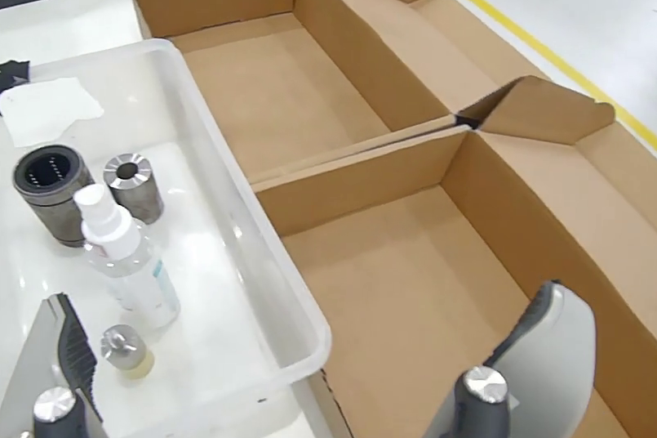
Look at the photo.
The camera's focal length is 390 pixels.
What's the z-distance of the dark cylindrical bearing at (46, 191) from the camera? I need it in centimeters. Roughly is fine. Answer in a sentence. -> The dark cylindrical bearing at (46, 191) is at a depth of 28 centimeters.
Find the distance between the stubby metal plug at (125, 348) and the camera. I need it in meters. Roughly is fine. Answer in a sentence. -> The distance between the lens and the stubby metal plug at (125, 348) is 0.25 meters.
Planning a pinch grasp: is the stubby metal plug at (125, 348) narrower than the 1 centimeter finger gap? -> No.
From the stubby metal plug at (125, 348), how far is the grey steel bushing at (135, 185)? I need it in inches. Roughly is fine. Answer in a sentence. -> The straight-line distance between the stubby metal plug at (125, 348) and the grey steel bushing at (135, 185) is 5 inches.
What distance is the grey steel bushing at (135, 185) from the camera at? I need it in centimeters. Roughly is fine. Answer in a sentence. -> The distance from the camera to the grey steel bushing at (135, 185) is 31 centimeters.
